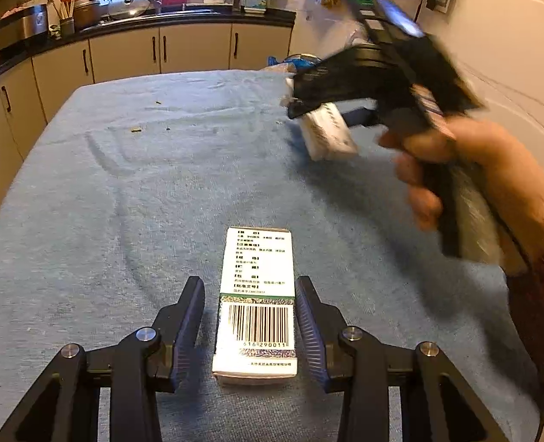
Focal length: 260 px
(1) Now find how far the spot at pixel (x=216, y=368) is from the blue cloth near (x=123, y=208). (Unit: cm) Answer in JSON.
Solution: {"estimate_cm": 15.1}
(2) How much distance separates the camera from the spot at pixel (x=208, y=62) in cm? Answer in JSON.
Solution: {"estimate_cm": 118.1}
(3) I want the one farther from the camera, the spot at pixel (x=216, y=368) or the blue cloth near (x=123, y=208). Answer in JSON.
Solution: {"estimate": "blue cloth near (x=123, y=208)"}
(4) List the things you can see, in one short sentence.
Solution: I can see two white objects, a covered table, black gripper fingers, a hand holding a black device, and cabinets with a dark countertop.
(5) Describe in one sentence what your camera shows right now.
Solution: A white object with a printed label lies on a grey-blue covered table between my black gripper fingers, while a person's hand at the upper right holds another black gripper device near a second white object, with cabinets behind.
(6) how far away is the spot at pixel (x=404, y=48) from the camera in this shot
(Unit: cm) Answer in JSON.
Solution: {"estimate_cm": 11.9}
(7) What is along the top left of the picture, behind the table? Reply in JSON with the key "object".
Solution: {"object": "cabinets"}
